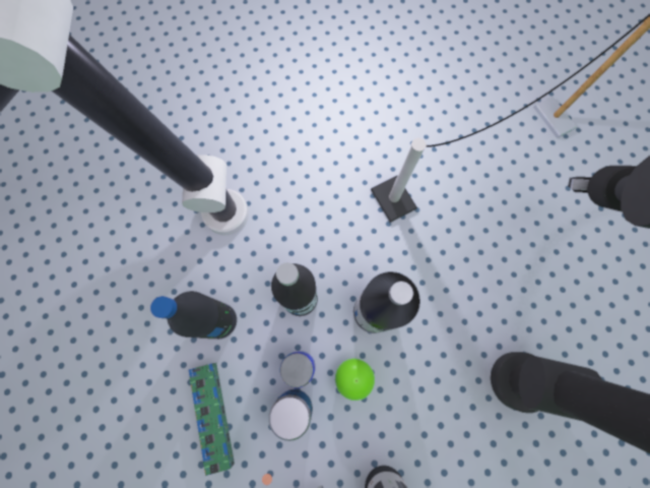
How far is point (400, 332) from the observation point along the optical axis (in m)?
0.82

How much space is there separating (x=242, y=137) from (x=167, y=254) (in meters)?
0.33

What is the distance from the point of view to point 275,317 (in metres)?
0.82

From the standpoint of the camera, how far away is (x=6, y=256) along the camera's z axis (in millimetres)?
858

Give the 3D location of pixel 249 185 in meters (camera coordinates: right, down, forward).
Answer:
(-0.176, -0.136, 0.901)

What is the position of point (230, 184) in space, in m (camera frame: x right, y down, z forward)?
(-0.221, -0.138, 0.901)

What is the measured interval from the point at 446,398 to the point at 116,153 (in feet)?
3.02

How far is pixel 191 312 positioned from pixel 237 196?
1.093ft

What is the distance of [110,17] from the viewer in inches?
40.22

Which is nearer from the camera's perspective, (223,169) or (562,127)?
(223,169)

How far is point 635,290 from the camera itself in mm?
839

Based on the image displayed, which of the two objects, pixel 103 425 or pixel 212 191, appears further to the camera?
pixel 103 425

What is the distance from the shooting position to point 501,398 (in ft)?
2.49

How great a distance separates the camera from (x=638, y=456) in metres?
0.76

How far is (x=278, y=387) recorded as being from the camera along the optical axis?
788 mm

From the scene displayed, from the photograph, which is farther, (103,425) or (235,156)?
(235,156)

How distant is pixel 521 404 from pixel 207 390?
0.61 metres
